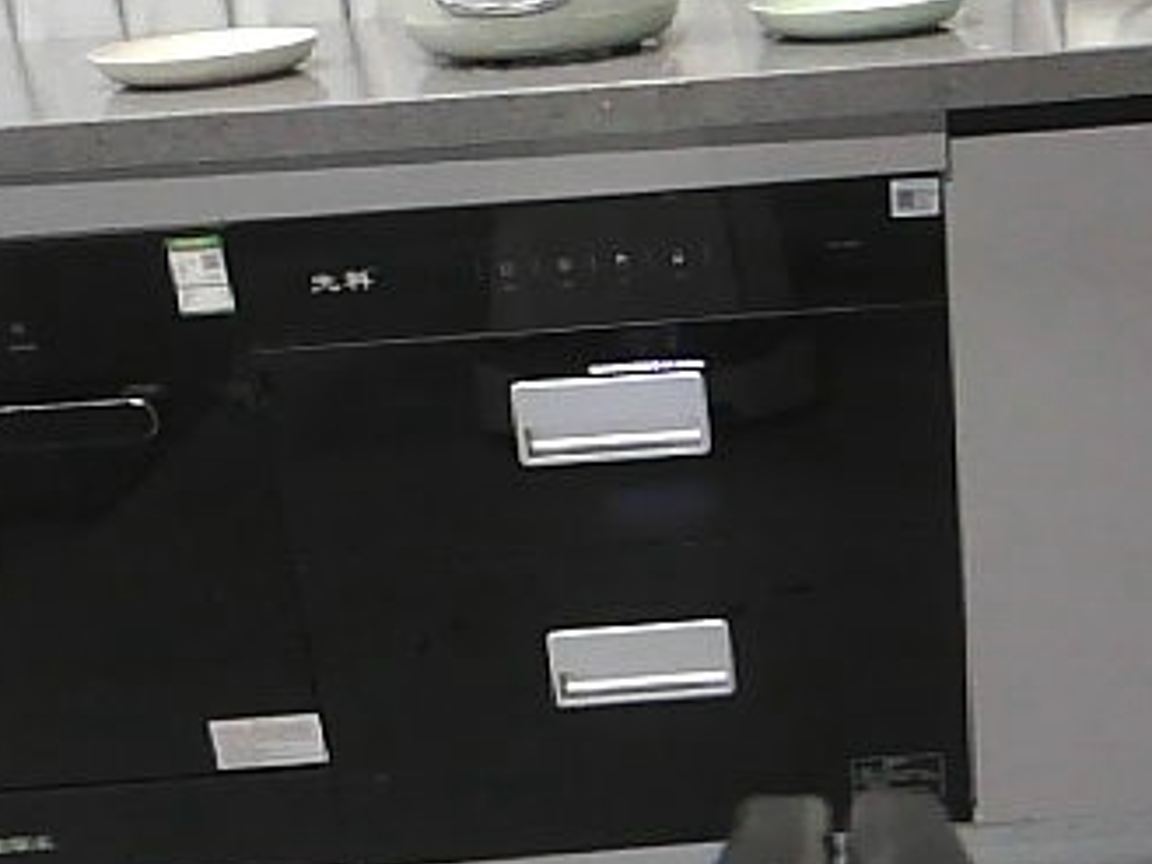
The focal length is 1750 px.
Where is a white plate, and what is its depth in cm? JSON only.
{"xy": [232, 54], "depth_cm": 149.0}
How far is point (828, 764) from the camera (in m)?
1.637
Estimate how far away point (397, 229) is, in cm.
142.6
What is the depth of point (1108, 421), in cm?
150.1
